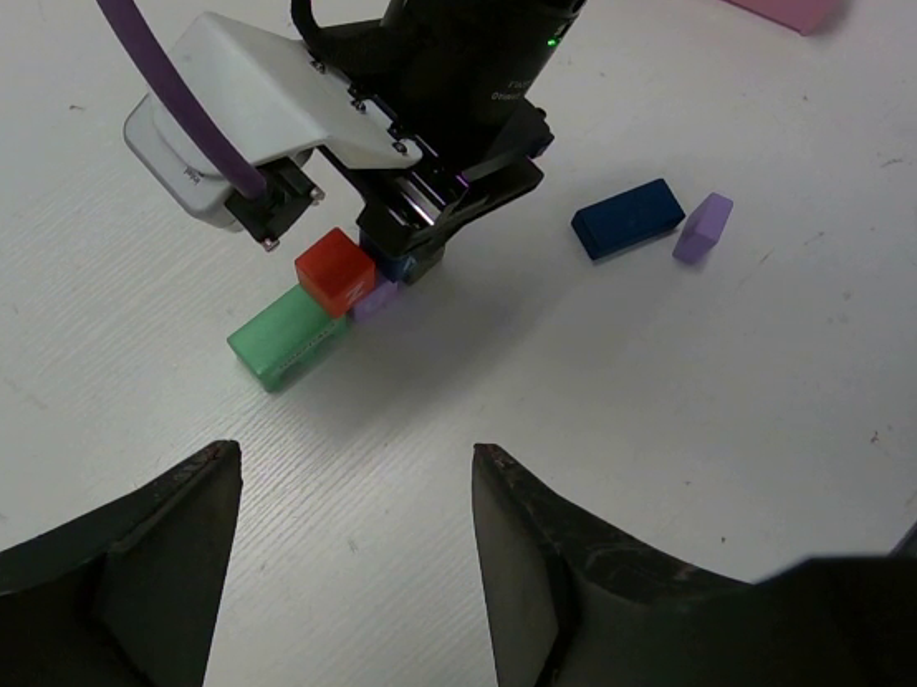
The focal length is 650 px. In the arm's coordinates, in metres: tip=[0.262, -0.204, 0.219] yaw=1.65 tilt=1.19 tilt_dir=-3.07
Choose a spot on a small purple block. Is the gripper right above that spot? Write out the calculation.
Small purple block: pixel (704, 229)
Going straight down, the gripper lands at: (354, 531)
Error right in the image ≈ 0.196 m
Error up in the image ≈ 0.166 m
Image right, in the arm's axes = (cos(yaw), sin(yaw)) = (cos(1.65), sin(1.65)) = (-0.079, 0.997)
Image up, in the arm's axes = (-sin(yaw), cos(yaw)) = (-0.997, -0.079)
Move = error right * image right + error up * image up = 0.196 * (-0.079, 0.997) + 0.166 * (-0.997, -0.079) = (-0.181, 0.182) m
Target = tip + move = (0.262, -0.204) + (-0.181, 0.182) = (0.081, -0.022) m
Distance to move = sqrt((-0.181)^2 + 0.182^2) = 0.257 m
Lined up (within 0.02 m)? 0.257 >= 0.02, so no
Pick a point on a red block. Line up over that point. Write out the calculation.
Red block: pixel (335, 270)
Going straight down, the gripper lands at: (354, 531)
Error right in the image ≈ -0.012 m
Error up in the image ≈ 0.122 m
Image right, in the arm's axes = (cos(yaw), sin(yaw)) = (cos(1.65), sin(1.65)) = (-0.079, 0.997)
Image up, in the arm's axes = (-sin(yaw), cos(yaw)) = (-0.997, -0.079)
Move = error right * image right + error up * image up = -0.012 * (-0.079, 0.997) + 0.122 * (-0.997, -0.079) = (-0.121, -0.022) m
Target = tip + move = (0.262, -0.204) + (-0.121, -0.022) = (0.141, -0.226) m
Distance to move = sqrt((-0.121)^2 + (-0.022)^2) = 0.123 m
Lined up before moving (within 0.02 m)? 0.123 >= 0.02, so no
